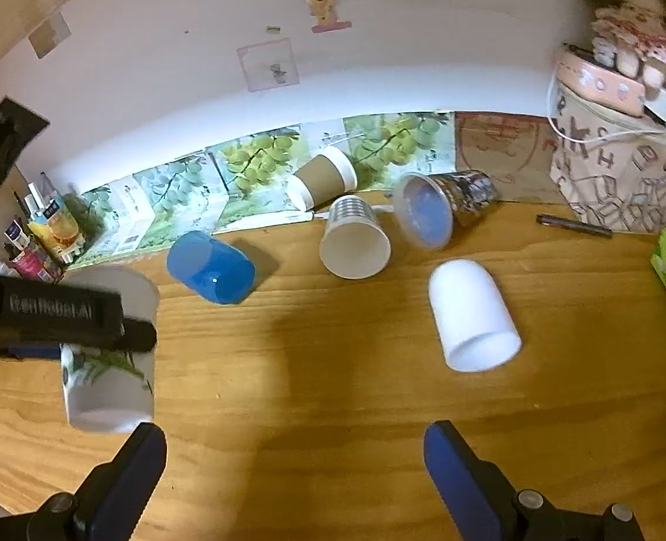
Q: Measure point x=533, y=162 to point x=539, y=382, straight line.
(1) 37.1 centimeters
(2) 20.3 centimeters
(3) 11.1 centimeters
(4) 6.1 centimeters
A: (1) 37.1 centimeters
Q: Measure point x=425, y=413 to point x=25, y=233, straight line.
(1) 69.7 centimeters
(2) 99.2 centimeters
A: (1) 69.7 centimeters
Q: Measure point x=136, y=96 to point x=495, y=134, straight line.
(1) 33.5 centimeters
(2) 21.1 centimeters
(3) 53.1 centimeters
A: (3) 53.1 centimeters
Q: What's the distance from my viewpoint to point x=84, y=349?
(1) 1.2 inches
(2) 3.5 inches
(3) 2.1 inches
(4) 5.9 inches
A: (4) 5.9 inches
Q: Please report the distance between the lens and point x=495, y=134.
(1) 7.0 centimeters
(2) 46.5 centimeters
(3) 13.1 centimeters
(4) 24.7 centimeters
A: (2) 46.5 centimeters
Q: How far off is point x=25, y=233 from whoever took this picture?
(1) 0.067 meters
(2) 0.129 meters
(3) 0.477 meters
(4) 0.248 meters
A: (3) 0.477 meters
